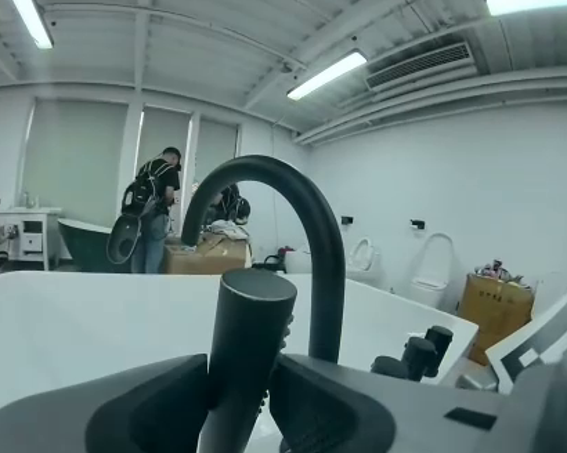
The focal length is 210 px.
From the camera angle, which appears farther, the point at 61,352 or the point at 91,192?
the point at 91,192

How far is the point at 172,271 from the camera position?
1852mm

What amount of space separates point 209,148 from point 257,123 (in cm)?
116.2

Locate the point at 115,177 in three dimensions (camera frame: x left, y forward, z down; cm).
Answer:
(258.8, 263.4, -85.6)

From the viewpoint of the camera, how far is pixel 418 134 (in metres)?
2.990

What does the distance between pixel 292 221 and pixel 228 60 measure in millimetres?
3255

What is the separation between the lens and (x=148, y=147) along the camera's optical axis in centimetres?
295.9

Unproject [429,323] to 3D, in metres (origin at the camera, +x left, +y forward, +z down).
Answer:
(-0.536, 0.653, 0.328)

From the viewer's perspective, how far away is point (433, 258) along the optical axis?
8.402ft

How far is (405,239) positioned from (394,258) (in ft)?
1.126

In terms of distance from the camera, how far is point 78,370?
31.3 cm

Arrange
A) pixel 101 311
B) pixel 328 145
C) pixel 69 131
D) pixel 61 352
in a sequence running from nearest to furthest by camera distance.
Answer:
pixel 61 352
pixel 101 311
pixel 69 131
pixel 328 145

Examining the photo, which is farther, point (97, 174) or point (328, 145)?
point (328, 145)

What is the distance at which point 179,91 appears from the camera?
2.885 m

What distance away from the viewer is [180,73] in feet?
8.831

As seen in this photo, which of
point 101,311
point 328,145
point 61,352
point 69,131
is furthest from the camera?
point 328,145

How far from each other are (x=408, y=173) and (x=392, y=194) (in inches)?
16.23

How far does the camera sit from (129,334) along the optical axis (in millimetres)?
440

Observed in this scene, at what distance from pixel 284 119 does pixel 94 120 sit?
134.54 inches

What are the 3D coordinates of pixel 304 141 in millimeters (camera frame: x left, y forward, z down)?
(-493, 4489, -1832)

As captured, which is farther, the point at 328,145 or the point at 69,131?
the point at 328,145

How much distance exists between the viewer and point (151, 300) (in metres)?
0.558

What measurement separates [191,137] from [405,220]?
372.5 cm
